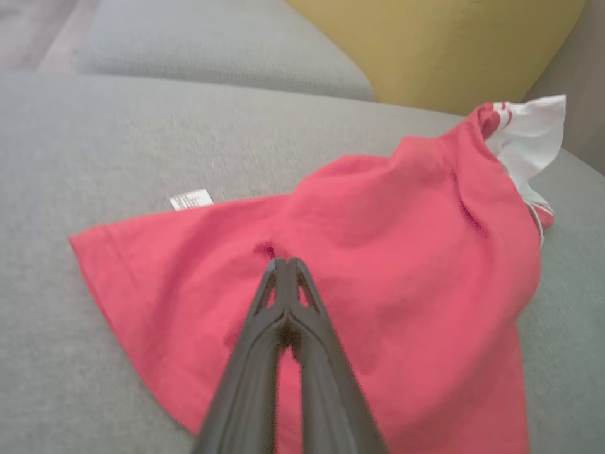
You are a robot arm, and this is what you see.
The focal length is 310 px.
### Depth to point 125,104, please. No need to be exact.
about 27 cm

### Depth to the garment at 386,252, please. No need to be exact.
about 17 cm

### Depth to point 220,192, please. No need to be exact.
about 22 cm

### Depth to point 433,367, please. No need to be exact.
about 14 cm

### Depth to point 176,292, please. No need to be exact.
about 15 cm

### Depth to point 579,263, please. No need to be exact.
about 28 cm

